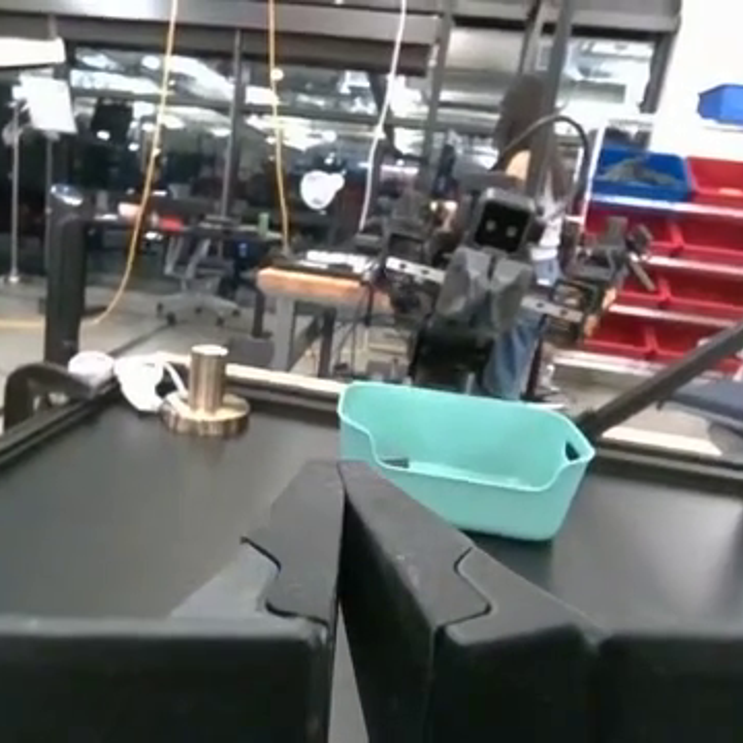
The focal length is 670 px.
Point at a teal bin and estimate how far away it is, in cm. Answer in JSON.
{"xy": [467, 459], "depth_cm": 73.5}
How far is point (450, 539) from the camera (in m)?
0.076
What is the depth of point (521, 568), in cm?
55.5
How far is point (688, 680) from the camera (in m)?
0.035
